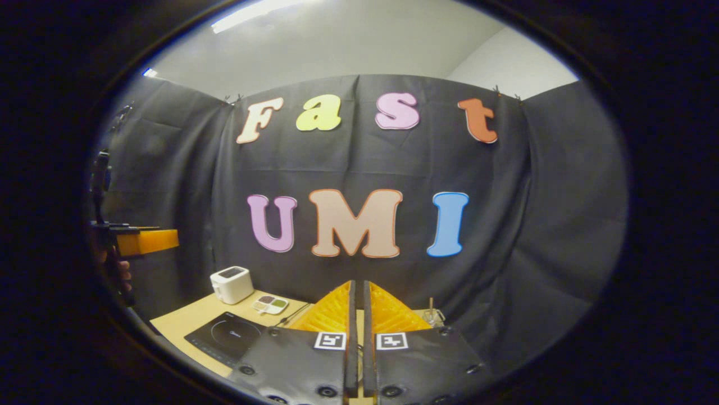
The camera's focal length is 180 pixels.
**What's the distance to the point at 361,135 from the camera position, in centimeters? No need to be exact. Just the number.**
70

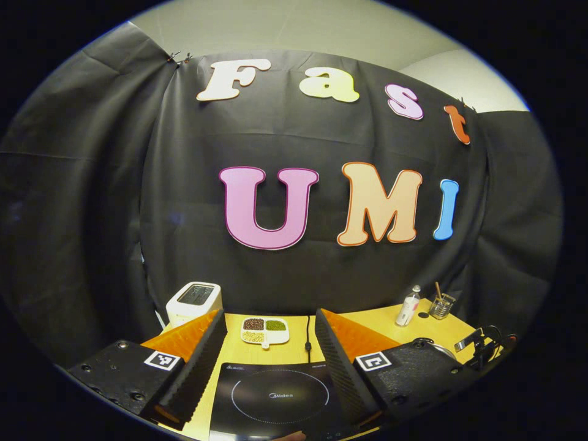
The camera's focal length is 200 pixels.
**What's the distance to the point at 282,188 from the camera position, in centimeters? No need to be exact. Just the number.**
59

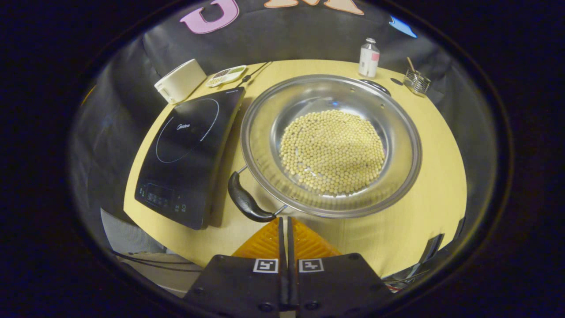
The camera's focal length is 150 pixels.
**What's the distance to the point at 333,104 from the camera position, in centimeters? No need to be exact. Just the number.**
26

